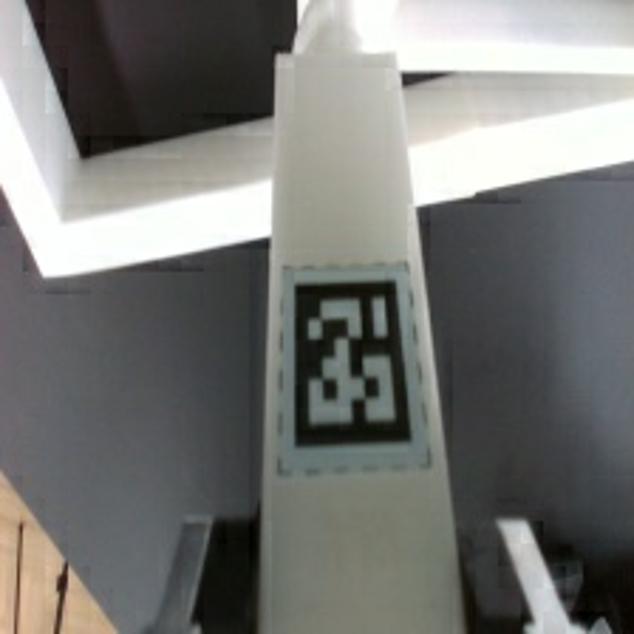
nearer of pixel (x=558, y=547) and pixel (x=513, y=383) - pixel (x=513, y=383)
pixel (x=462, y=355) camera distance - 314 mm
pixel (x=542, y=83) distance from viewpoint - 205 mm
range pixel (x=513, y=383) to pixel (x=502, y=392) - 9 mm
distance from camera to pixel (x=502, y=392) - 332 mm
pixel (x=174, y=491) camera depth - 377 mm
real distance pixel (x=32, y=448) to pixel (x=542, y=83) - 373 mm
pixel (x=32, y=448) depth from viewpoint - 347 mm
